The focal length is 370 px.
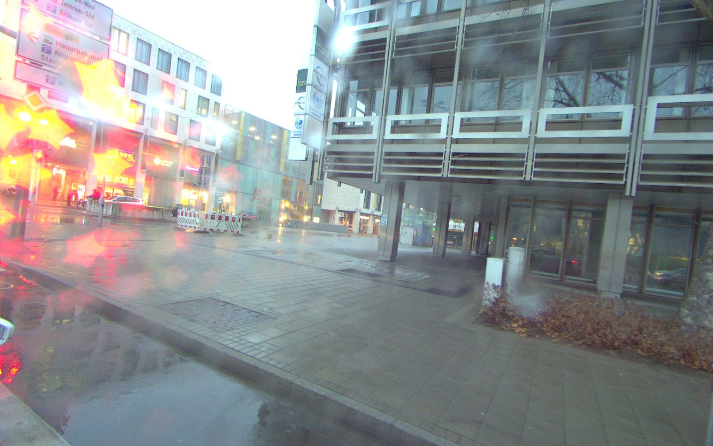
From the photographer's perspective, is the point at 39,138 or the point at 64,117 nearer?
the point at 39,138

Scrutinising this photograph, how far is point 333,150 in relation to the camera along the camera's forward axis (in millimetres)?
14146

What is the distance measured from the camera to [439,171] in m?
13.2

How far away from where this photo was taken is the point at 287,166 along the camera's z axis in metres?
70.6

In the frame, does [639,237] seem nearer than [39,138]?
Yes

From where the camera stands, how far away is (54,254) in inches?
335

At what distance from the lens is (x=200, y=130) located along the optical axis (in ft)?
168

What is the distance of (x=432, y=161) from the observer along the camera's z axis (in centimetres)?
1335

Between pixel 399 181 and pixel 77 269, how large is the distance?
10.5 metres

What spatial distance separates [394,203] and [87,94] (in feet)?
34.0

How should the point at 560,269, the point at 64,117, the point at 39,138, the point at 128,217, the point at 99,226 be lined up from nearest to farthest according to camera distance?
the point at 560,269, the point at 99,226, the point at 128,217, the point at 39,138, the point at 64,117

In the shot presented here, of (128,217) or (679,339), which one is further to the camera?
(128,217)

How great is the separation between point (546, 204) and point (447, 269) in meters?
4.67

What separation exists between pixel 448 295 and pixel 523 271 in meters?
1.86

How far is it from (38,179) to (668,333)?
48.8m

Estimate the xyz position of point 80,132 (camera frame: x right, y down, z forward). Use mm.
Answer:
(-31985, -11186, 42262)

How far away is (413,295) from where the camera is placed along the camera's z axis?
812 cm

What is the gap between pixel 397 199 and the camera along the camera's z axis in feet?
47.3

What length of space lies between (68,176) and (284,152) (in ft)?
107

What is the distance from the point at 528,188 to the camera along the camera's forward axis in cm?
1226

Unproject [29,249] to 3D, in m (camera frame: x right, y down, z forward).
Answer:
(-7.81, 0.38, 8.70)

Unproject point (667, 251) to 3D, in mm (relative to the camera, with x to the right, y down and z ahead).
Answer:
(22013, 1247, 26080)

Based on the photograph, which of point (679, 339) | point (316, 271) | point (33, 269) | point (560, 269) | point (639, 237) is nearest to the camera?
point (679, 339)
